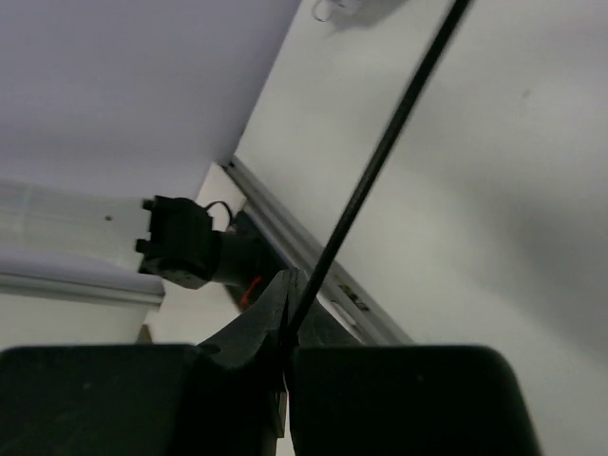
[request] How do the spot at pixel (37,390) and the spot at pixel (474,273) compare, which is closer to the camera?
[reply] the spot at pixel (37,390)
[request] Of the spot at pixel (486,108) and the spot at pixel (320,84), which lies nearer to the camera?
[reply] the spot at pixel (486,108)
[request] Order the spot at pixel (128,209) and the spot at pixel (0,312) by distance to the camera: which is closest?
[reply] the spot at pixel (128,209)
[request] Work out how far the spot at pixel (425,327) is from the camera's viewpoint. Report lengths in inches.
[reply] approx. 10.7 inches
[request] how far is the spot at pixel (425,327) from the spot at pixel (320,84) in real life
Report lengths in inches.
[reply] approx. 12.7 inches
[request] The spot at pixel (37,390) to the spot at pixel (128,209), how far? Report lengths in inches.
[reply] approx. 14.8 inches
